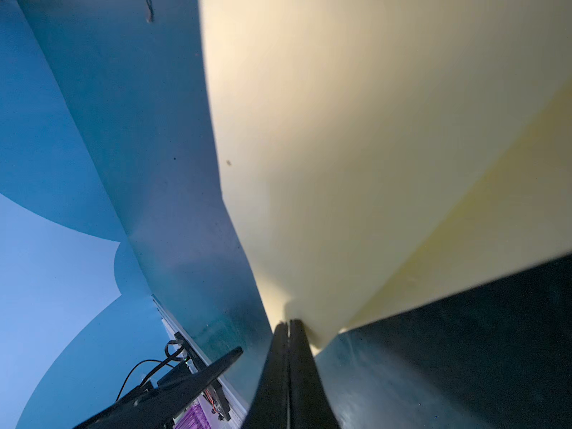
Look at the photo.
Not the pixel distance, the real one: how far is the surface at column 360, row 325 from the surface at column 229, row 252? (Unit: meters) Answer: 0.087 meters
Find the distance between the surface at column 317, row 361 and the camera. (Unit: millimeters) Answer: 125 millimeters
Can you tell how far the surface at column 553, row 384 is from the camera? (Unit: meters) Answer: 0.054 meters
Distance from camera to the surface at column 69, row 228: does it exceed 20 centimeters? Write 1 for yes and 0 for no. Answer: 1
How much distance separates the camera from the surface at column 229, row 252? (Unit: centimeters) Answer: 14.8 centimeters
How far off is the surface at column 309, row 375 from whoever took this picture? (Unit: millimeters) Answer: 71 millimeters
